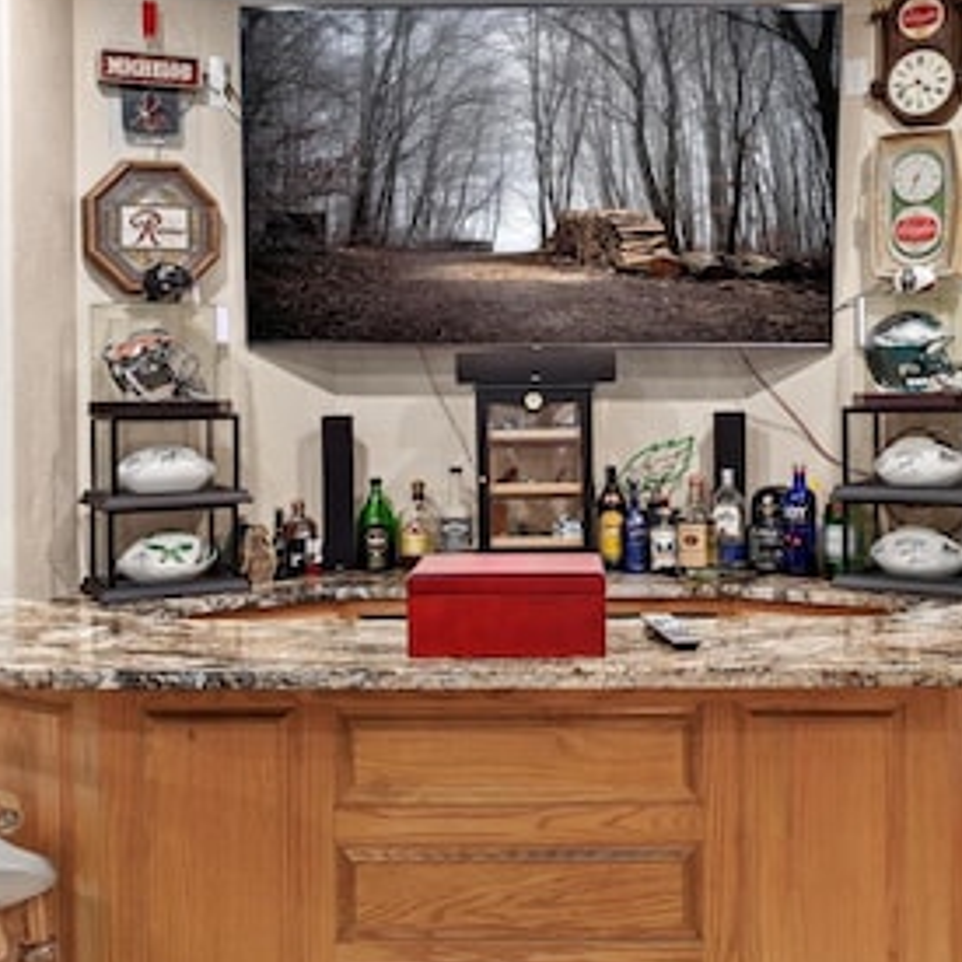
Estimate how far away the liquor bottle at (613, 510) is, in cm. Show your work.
Opposite edges: (612, 464), (611, 569)
Real size ≈ 31.7 cm
Size in the image = √((612 − 611)² + (569 − 464)²) = 105 px
Focal length ≈ 1350 px
Depth = focal length × real size ÷ size in the image = 1350 × 31.7 ÷ 105 = 407.6 cm
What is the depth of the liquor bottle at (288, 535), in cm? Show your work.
Opposite edges: (295, 501), (294, 577)
Real size ≈ 22.9 cm
Size in the image = √((295 − 294)² + (577 − 501)²) = 76 px
Depth = focal length × real size ÷ size in the image = 1350 × 22.9 ÷ 76 = 406.8 cm
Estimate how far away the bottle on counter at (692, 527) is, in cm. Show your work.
Opposite edges: (690, 474), (696, 571)
Real size ≈ 29.0 cm
Size in the image = √((696 − 690)² + (571 − 474)²) = 97 px
Depth = focal length × real size ÷ size in the image = 1350 × 29.0 ÷ 97 = 403.6 cm
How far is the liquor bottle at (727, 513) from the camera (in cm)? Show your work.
Opposite edges: (726, 468), (730, 570)
Real size ≈ 30.4 cm
Size in the image = √((730 − 726)² + (570 − 468)²) = 102 px
Depth = focal length × real size ÷ size in the image = 1350 × 30.4 ÷ 102 = 402.4 cm
